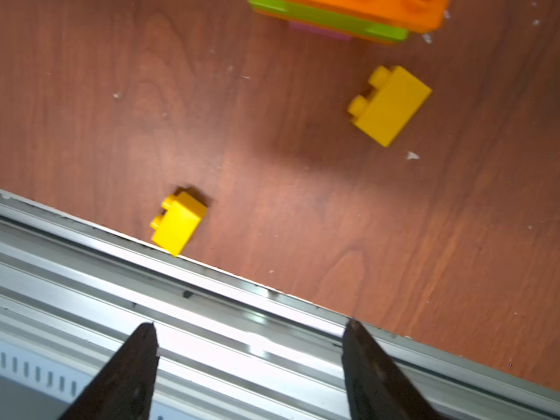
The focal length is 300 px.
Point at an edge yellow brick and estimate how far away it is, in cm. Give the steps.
Pixel: (179, 223)
Edge pixels: (159, 246), (192, 196)
Apparent size = √((192 - 159)² + (246 - 196)²) = 60 px
Physical size ≈ 3.6 cm
Depth = focal length × physical size / apparent size = 300 × 3.6 / 60 = 18.0 cm
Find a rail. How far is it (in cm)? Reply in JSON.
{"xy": [73, 278], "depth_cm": 21.5}
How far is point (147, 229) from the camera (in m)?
0.199
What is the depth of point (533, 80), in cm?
14.5
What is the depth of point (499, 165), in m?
0.157
